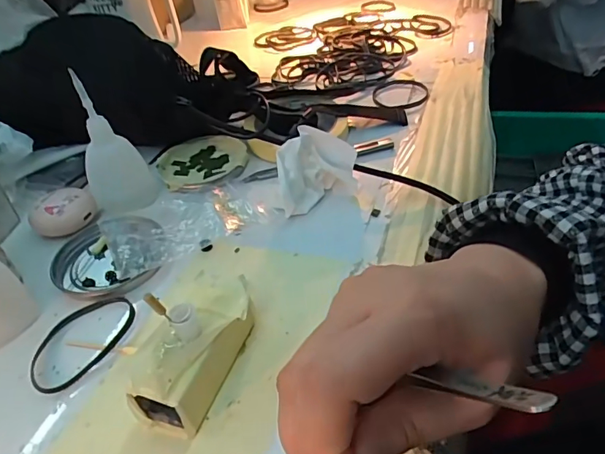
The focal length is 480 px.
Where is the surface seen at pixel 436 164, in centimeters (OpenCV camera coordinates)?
(11.2, -5.2, 39.3)

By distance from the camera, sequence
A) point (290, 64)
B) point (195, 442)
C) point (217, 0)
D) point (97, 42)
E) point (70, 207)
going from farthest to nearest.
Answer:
point (217, 0) > point (290, 64) > point (97, 42) > point (70, 207) > point (195, 442)

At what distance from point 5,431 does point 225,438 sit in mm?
122

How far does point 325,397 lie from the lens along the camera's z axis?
0.455 ft

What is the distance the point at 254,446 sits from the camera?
241 millimetres

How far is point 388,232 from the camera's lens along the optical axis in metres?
0.35

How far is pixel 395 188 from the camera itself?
379 millimetres

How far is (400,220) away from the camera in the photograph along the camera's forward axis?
1.170 feet

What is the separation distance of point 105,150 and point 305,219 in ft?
0.53

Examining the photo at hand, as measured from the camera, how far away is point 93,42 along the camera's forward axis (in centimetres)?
48.5

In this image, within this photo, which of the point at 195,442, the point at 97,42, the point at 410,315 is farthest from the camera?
the point at 97,42

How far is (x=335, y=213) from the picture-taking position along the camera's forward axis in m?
0.38

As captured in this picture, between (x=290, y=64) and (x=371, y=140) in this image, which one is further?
(x=290, y=64)

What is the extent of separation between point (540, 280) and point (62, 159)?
1.392 ft

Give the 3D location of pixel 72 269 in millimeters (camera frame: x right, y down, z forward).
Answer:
(-167, 31, 358)

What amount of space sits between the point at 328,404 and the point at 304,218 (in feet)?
0.80

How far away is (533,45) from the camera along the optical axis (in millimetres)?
1029

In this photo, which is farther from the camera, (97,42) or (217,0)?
(217,0)

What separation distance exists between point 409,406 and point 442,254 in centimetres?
12.2

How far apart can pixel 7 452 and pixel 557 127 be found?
794 millimetres

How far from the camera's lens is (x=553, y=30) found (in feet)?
3.15

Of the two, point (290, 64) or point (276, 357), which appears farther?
point (290, 64)

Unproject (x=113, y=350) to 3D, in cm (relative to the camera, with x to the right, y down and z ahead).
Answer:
(-11.4, 7.5, 29.8)
